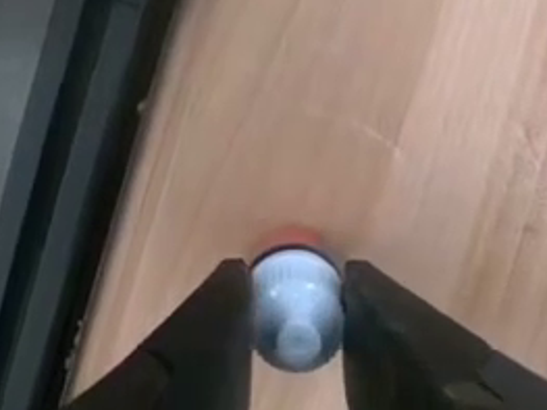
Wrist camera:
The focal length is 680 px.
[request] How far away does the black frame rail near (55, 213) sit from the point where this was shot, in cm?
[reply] From where the picture was taken, the black frame rail near (55, 213) is about 14.4 cm away.
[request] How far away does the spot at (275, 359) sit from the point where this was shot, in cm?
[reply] From where the picture was taken, the spot at (275, 359) is about 10.1 cm away.
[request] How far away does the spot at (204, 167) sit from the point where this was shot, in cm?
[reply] From where the picture was taken, the spot at (204, 167) is about 14.2 cm away.
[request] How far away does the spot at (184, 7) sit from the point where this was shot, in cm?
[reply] From where the picture was taken, the spot at (184, 7) is about 13.9 cm away.
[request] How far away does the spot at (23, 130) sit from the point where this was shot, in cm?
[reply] From where the picture was taken, the spot at (23, 130) is about 14.3 cm away.
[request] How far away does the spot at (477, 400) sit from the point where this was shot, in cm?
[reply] From where the picture was taken, the spot at (477, 400) is about 6.7 cm away.
